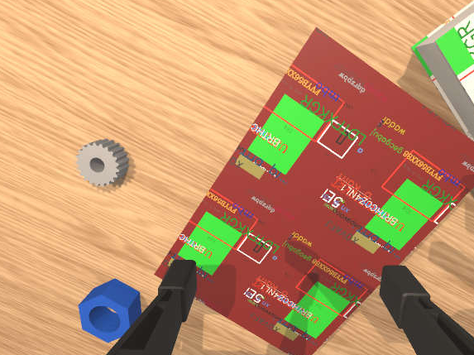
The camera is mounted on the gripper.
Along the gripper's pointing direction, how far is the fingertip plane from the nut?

11.4 centimeters.

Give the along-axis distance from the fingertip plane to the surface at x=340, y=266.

7.9 centimeters.

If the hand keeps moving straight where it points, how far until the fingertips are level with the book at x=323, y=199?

7.8 centimeters.

